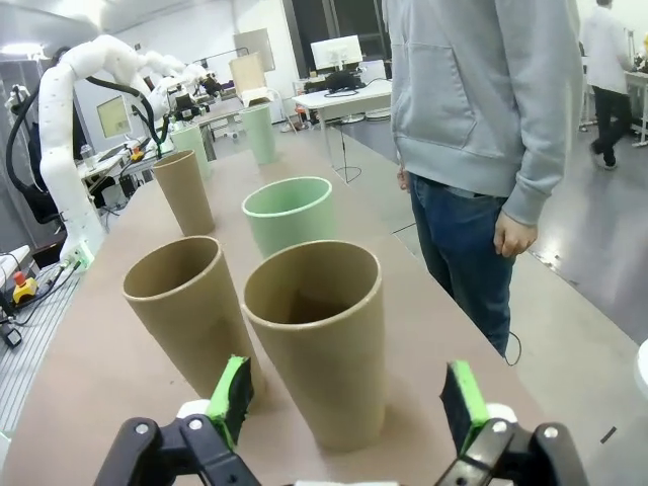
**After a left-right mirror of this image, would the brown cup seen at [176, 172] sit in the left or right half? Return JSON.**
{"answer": "right"}

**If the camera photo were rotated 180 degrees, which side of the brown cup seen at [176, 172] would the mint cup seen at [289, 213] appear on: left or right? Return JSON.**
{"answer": "left"}

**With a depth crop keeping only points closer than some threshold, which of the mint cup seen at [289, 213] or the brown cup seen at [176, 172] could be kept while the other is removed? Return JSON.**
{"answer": "the mint cup"}

